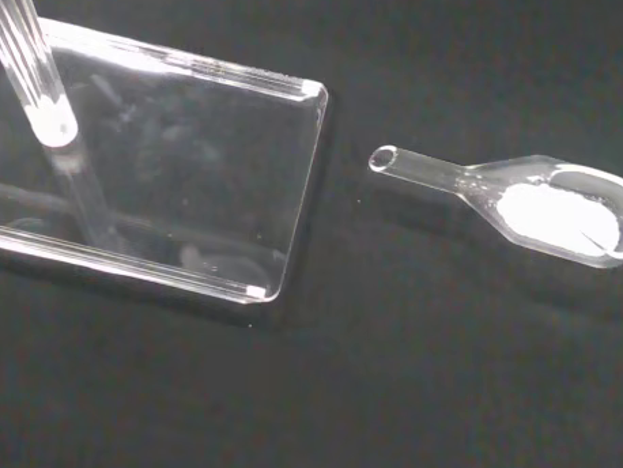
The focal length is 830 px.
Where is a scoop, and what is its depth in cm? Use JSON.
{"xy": [580, 214], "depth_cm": 32.2}
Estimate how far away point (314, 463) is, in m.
0.284
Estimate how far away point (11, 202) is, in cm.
31.4
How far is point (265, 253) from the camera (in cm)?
31.3
